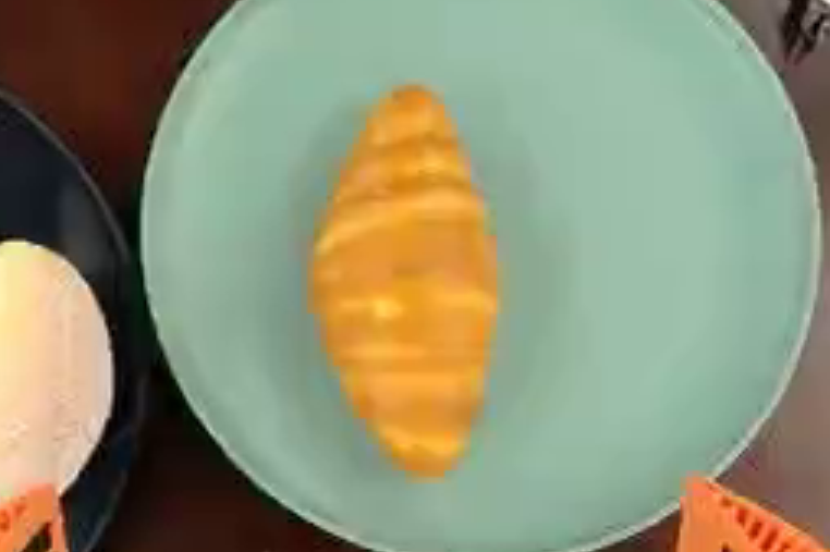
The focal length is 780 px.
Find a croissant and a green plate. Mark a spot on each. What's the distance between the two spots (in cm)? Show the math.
Croissant: at (400, 256), depth ≈ 26.7 cm
Green plate: at (625, 125), depth ≈ 31.4 cm
Gap across the image ≈ 10.9 cm
Depth gap = 31.4 - 26.7 = 4.7 cm
Total distance = √(gap across the image² + depth gap²) = √(10.9² + 4.7²) = 11.9 cm
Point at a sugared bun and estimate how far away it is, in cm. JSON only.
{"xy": [1, 396], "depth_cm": 25.6}
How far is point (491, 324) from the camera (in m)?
0.280
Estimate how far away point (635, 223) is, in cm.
31.0
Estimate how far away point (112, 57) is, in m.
0.326
